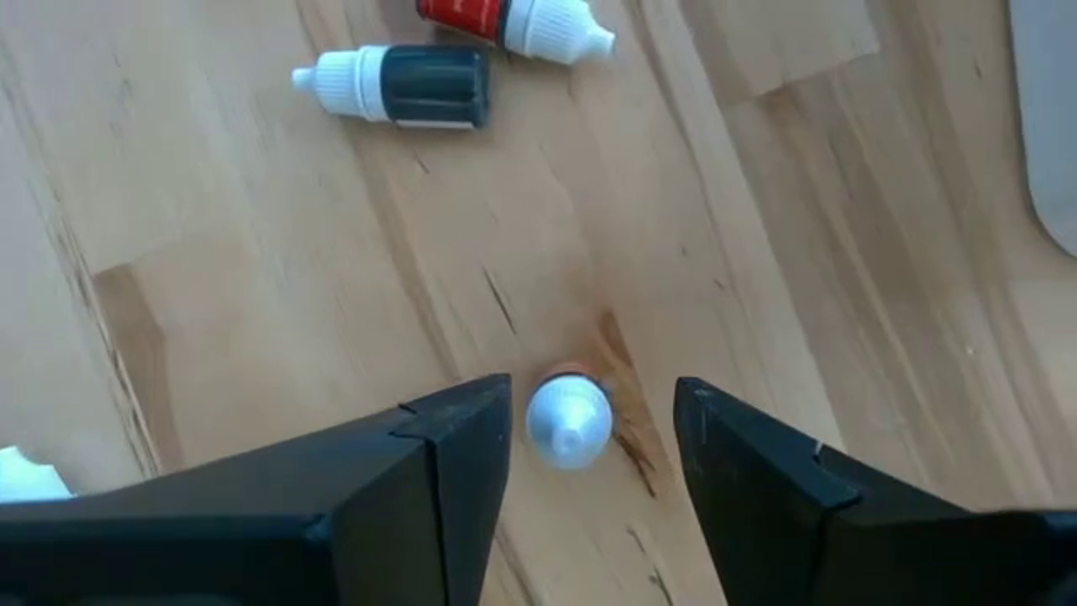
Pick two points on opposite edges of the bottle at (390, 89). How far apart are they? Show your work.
Physical span ≈ 1.6 cm
Opposite edges: (390, 46), (390, 120)
Span in the image = 120 − 46 = 74 px
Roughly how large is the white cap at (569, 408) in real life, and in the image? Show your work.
Physical span ≈ 2.0 cm
Opposite edges: (569, 376), (569, 468)
Span in the image = 468 − 376 = 92 px
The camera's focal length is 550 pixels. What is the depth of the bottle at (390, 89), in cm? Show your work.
Distance = focal length × physical span ÷ span in the image = 550 × 1.6 ÷ 74 = 11.9 cm
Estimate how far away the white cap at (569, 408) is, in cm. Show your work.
Distance = focal length × physical span ÷ span in the image = 550 × 2.0 ÷ 92 = 12.0 cm
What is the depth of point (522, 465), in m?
0.141
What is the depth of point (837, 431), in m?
0.136
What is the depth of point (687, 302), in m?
0.138
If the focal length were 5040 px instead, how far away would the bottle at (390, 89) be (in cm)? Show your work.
Distance = focal length × physical span ÷ span in the image = 5040 × 1.6 ÷ 74 = 109.0 cm
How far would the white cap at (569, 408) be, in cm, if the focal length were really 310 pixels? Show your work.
Distance = focal length × physical span ÷ span in the image = 310 × 2.0 ÷ 92 = 6.7 cm
